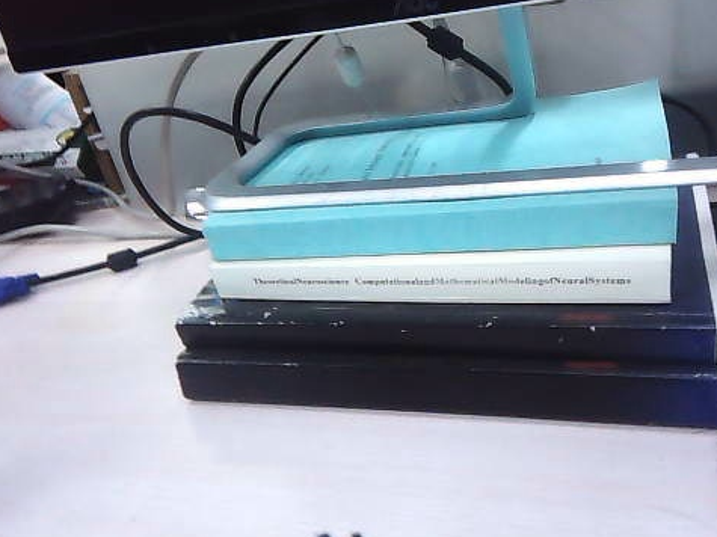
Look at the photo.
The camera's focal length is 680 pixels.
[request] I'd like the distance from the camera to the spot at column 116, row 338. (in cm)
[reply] 50.5 cm.
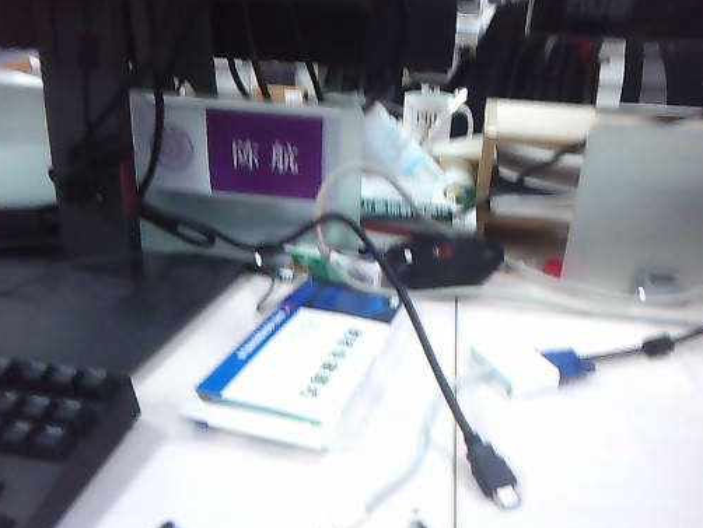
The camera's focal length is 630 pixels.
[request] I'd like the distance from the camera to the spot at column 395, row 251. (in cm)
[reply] 61.4 cm.
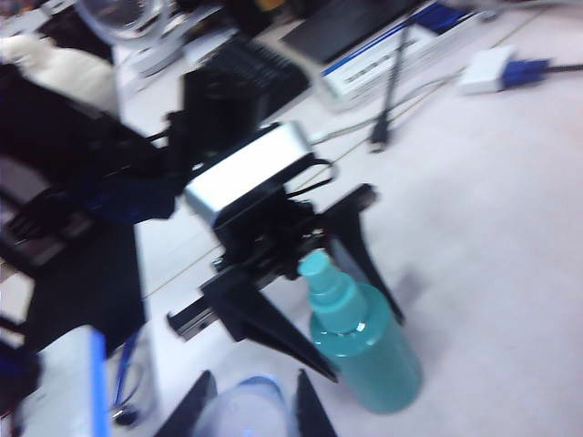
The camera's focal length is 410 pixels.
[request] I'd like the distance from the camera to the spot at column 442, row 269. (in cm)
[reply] 30.7 cm.
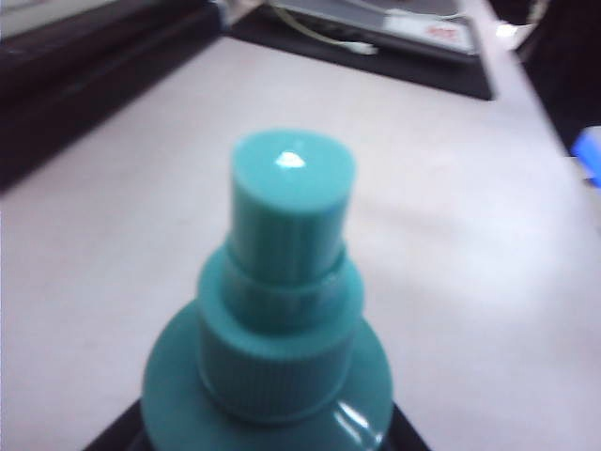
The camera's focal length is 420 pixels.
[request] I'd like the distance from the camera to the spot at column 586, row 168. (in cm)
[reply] 32.8 cm.
